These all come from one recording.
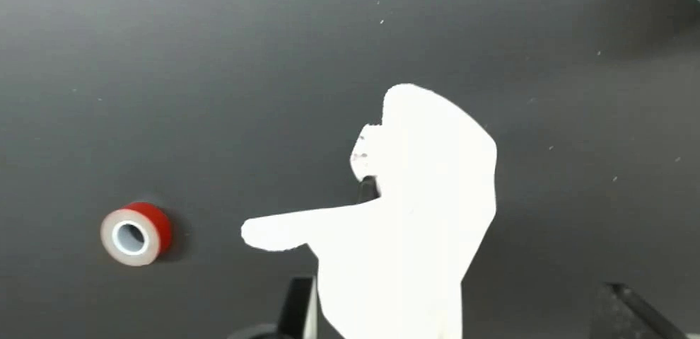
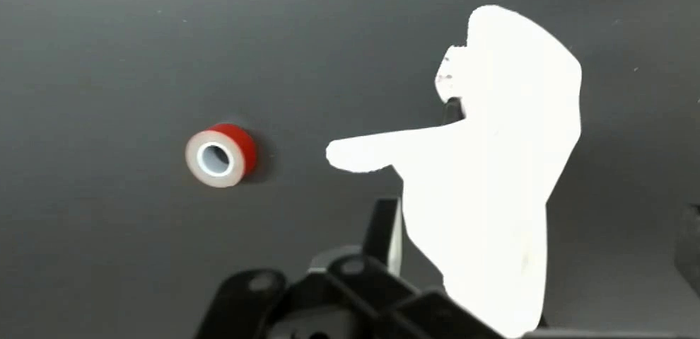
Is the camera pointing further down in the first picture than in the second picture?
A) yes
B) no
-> B) no
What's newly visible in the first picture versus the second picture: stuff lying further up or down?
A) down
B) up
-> B) up
